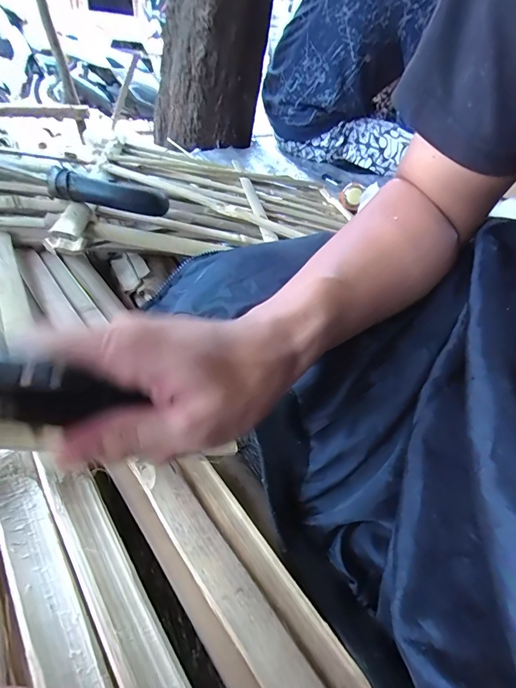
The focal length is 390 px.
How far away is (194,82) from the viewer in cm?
105.7

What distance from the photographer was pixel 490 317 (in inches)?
10.57

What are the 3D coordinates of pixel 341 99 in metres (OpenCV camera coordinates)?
(0.235, -0.685, 1.094)

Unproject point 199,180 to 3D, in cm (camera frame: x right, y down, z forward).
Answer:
(-10.4, -29.4, 70.1)

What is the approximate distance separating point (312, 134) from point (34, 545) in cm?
123.5

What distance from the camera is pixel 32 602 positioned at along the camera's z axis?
0.621 ft

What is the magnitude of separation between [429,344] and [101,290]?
1.151ft

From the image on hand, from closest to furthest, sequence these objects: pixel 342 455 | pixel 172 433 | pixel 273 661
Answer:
pixel 172 433
pixel 273 661
pixel 342 455

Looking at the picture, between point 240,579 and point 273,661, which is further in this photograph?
point 240,579

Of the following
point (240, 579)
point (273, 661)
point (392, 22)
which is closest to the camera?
point (273, 661)

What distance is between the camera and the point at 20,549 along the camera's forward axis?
206 mm

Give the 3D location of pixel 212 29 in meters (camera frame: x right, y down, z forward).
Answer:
(-0.117, -0.802, 0.993)

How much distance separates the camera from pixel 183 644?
0.273m

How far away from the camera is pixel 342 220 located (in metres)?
0.799

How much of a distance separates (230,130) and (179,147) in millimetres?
161

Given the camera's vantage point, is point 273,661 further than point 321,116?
No

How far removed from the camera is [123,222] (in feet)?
1.621

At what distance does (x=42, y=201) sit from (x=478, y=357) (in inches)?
20.47

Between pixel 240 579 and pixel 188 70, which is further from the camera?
pixel 188 70

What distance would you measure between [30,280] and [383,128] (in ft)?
3.565

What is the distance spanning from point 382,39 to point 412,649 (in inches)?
51.61

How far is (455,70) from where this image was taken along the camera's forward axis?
25.3 cm

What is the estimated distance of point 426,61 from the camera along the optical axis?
26.2 centimetres
